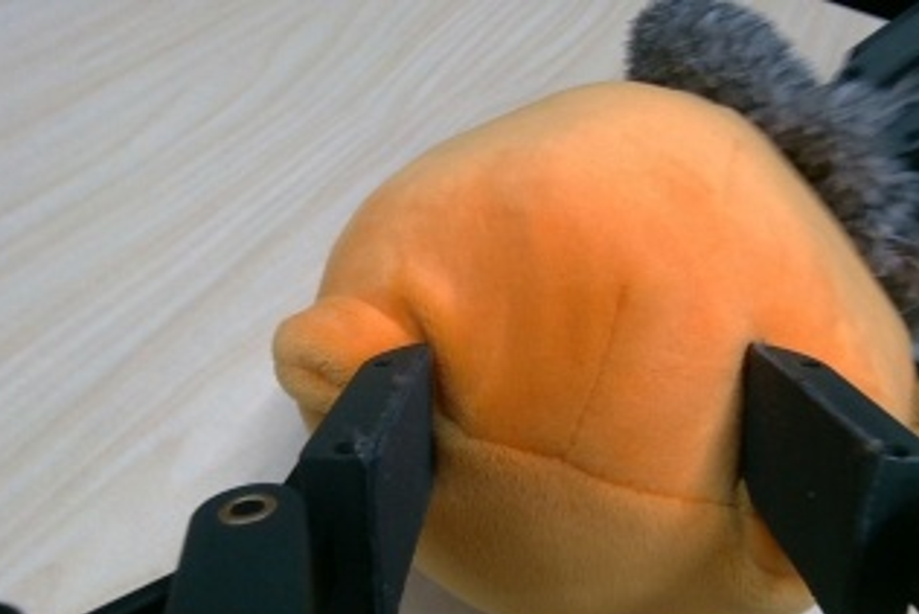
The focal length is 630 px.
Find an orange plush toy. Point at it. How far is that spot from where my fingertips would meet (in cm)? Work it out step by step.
Where the fingertips would meet: at (586, 391), depth ≈ 11.4 cm
Orange plush toy: at (600, 336), depth ≈ 9.1 cm
Ahead = object depth − fingertip depth = 9.1 − 11.4 = -2.3 cm
Right of the fingertips ≈ 0.0 cm
Down from the fingertips ≈ -0.9 cm
Straight-line distance = √(ahead² + right² + down²) = √((-2.3)² + 0.0² + (-0.9)²) = 2.5 cm
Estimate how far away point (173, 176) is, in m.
0.235
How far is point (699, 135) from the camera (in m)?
0.100
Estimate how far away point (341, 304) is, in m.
0.101
